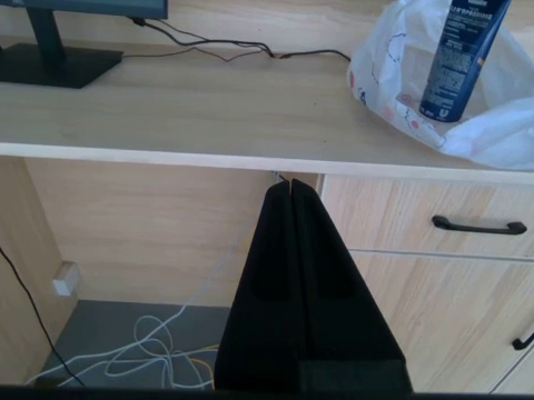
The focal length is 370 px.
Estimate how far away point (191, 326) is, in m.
1.307
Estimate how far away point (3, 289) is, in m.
0.964
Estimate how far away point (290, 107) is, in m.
0.586
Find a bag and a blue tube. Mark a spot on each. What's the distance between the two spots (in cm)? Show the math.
Bag: pixel (517, 132), depth: about 43.2 cm
Blue tube: pixel (446, 100), depth: about 49.0 cm
Offset in the image plane: about 7.7 cm
Depth offset = 49.0 - 43.2 = 5.8 cm
Total distance = sqrt(offset in the image plane^2 + depth offset^2) = sqrt(7.7^2 + 5.8^2) = 9.6 cm
